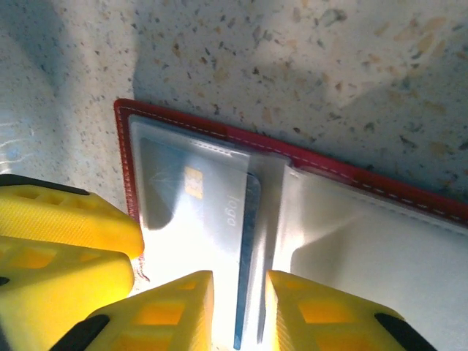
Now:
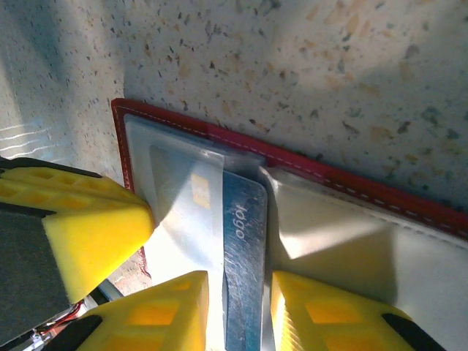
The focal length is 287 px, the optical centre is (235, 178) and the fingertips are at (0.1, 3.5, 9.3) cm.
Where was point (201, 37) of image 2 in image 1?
[246, 42]
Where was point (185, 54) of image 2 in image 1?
[224, 57]
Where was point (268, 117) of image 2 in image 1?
[315, 126]
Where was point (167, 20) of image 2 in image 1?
[206, 21]
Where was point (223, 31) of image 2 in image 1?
[274, 38]
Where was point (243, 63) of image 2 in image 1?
[294, 72]
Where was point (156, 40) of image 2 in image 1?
[189, 40]
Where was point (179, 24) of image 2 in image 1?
[221, 26]
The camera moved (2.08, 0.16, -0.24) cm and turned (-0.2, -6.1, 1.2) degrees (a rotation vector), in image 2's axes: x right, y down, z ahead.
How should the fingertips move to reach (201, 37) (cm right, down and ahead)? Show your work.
In image 1: (246, 42)
Lens distortion: small
With the camera's turn undone = (246, 42) rotated by (0.2, 6.1, -1.2) degrees = (274, 39)
Parallax in x = 274 - 201 = 73 px
Pixels from centre = 274 - 235 = 39 px
Depth = (focal length · move right - pixels from centre · move ahead) / parallax = (287 · 2.08 - 39 · (-0.24)) / 73 = (596.96 - (-9.36)) / 73 = 606.32 / 73 = 8.3 cm
Right of the camera = (x - centre x) · depth / focal length = (201 - 235) · 8.3 / 287 = -1.0 cm
Down from the camera = (y - centre y) · depth / focal length = (37 - 178) · 8.3 / 287 = -4.1 cm
From the fingertips = (right, down, depth) - fingertips = (-1.0, -4.1, 8.3) - (0.1, 3.5, 9.3) = (-1.1, -7.6, -1.0) cm
Between the fingers? no
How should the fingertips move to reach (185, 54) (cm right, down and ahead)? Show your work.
In image 1: (224, 57)
Lens distortion: small
With the camera's turn undone = (224, 57) rotated by (0.2, 6.1, -1.2) degrees = (252, 56)
Parallax in x = 252 - 185 = 67 px
Pixels from centre = 252 - 235 = 17 px
Depth = (focal length · move right - pixels from centre · move ahead) / parallax = (287 · 2.08 - 17 · (-0.24)) / 67 = (596.96 - (-4.08)) / 67 = 601.04 / 67 = 9.0 cm
Right of the camera = (x - centre x) · depth / focal length = (185 - 235) · 9.0 / 287 = -1.6 cm
Down from the camera = (y - centre y) · depth / focal length = (54 - 178) · 9.0 / 287 = -3.9 cm
From the fingertips = (right, down, depth) - fingertips = (-1.6, -3.9, 9.0) - (0.1, 3.5, 9.3) = (-1.7, -7.4, -0.3) cm
Between the fingers? no
